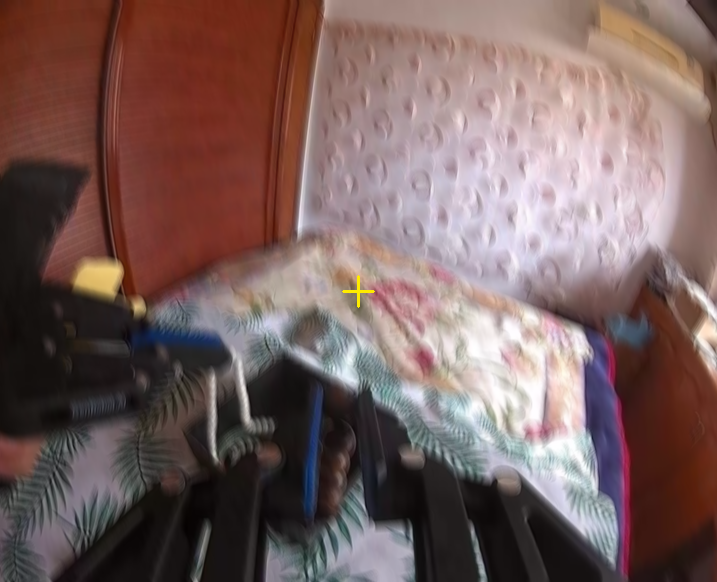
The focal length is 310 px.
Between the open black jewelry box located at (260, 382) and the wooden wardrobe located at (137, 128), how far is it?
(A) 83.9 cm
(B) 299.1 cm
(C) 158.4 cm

A

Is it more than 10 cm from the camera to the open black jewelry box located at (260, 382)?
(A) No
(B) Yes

B

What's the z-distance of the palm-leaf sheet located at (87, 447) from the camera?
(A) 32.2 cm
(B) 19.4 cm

B

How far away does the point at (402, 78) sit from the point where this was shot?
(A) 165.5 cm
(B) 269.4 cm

A

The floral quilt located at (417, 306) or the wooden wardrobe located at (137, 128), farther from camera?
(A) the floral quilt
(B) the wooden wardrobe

A

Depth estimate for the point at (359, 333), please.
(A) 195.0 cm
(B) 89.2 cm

B

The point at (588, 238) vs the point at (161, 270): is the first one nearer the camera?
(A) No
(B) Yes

A

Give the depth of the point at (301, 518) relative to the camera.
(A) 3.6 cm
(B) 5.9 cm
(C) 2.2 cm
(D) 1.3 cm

B

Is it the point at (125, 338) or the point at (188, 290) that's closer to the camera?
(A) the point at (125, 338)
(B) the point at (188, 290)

A

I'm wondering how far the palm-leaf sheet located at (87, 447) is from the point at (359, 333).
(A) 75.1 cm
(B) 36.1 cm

A

